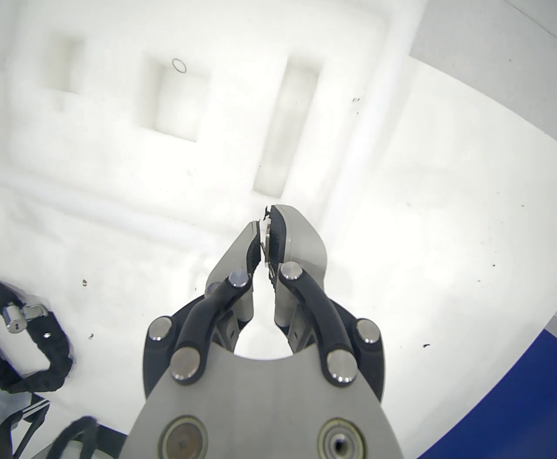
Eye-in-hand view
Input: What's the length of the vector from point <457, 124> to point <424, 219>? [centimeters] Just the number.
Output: 8.8
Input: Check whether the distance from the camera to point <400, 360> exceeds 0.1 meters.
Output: yes
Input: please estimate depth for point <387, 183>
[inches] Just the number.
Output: 7.3
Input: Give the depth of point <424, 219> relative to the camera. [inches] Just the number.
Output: 7.6
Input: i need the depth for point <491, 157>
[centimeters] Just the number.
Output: 17.2
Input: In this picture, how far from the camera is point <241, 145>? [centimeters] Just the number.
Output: 17.9
